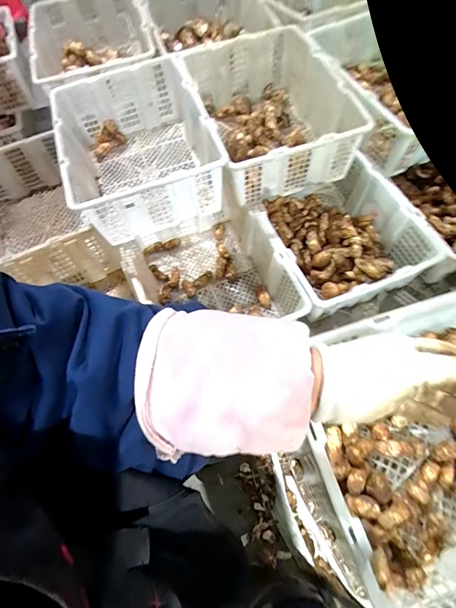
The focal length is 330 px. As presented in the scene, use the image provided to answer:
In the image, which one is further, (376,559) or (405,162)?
(405,162)

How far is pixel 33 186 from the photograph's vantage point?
1179 millimetres

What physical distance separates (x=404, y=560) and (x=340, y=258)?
25.37 inches

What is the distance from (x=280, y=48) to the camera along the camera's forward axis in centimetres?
99.3

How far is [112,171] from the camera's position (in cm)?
97.5

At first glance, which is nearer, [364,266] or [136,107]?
[364,266]

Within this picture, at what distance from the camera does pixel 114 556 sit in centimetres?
29.4

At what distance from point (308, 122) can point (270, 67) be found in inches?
8.43

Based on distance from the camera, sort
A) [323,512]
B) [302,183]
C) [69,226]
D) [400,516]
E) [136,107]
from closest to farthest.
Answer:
[400,516], [323,512], [302,183], [136,107], [69,226]

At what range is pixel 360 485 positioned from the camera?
1.598ft

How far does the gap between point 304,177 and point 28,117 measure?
3.691 feet

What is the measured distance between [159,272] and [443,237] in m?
0.764

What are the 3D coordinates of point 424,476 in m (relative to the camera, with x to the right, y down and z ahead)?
(0.308, 0.271, 0.522)

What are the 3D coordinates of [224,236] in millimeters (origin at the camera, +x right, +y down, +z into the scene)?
(-10, -210, 1045)

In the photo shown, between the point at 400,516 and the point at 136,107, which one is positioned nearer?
the point at 400,516

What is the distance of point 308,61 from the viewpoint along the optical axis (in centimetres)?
89.9

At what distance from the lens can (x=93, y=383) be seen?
252mm

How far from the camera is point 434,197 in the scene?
0.937 m

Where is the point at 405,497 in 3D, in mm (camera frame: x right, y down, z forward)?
(268, 292, 504)

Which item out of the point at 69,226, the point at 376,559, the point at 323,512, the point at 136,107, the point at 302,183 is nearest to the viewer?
the point at 376,559

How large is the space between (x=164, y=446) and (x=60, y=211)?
107.9 cm

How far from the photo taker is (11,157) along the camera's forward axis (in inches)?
43.17

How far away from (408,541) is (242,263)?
72.7cm
